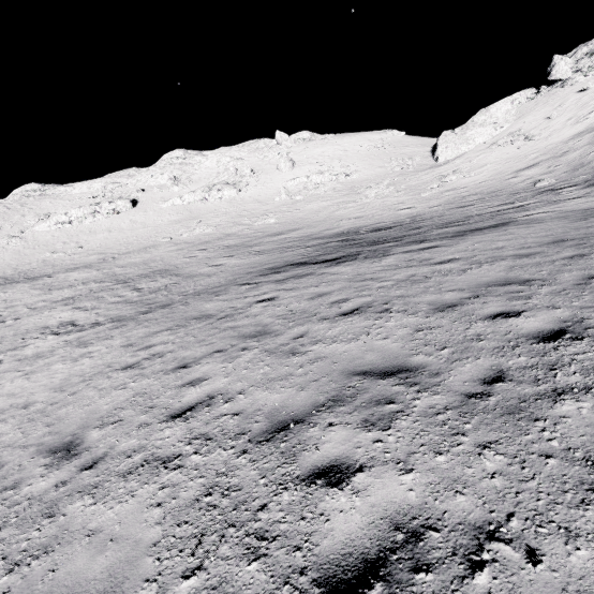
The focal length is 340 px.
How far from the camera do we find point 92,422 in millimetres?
6885

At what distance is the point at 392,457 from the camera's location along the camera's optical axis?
3.51m

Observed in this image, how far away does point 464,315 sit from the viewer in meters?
6.16

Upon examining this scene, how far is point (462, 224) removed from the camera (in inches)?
707

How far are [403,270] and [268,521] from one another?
862 cm

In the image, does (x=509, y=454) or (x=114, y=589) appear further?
(x=114, y=589)

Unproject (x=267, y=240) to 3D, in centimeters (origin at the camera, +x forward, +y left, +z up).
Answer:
(3028, 254, 503)

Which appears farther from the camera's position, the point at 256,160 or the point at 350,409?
the point at 256,160

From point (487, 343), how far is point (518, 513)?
2.89 metres

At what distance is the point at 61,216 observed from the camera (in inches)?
1861

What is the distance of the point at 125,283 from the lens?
23.1 meters

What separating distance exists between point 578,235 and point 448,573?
435 inches

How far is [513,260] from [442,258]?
2.26 metres

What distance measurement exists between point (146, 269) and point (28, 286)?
33.1 ft

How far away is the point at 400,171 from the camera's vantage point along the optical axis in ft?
148

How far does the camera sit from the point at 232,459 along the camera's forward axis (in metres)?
4.39

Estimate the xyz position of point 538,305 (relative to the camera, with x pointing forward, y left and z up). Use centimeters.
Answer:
(576, -420, -13)

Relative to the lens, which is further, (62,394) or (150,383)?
(62,394)

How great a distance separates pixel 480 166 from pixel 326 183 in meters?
19.6

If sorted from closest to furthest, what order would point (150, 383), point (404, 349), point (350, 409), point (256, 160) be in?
point (350, 409) → point (404, 349) → point (150, 383) → point (256, 160)

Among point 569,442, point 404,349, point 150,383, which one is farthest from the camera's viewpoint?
point 150,383

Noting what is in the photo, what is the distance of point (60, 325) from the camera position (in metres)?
16.9

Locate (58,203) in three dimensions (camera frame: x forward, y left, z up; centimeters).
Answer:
(5423, 3665, 1460)
